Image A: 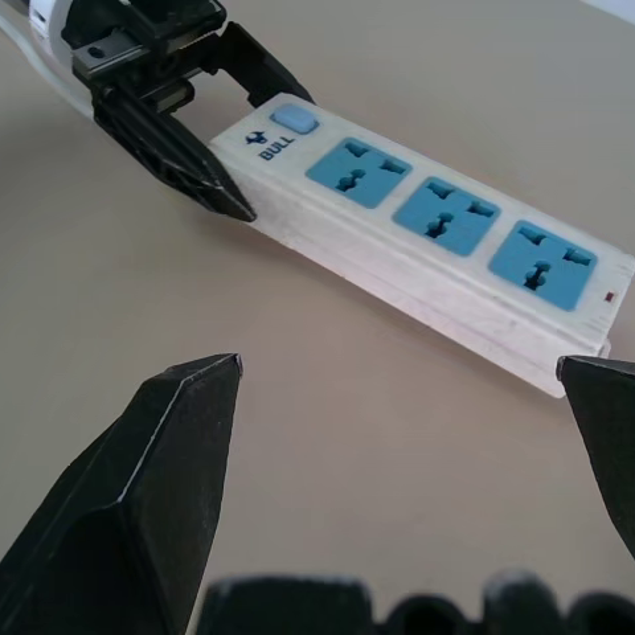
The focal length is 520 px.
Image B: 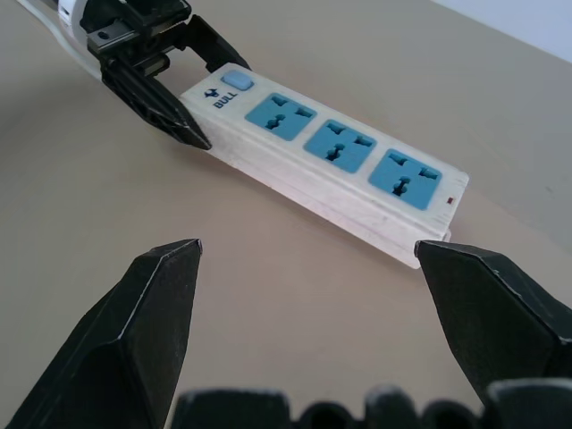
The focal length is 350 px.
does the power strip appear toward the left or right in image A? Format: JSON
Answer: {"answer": "right"}
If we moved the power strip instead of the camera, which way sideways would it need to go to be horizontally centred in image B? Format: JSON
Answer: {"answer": "left"}
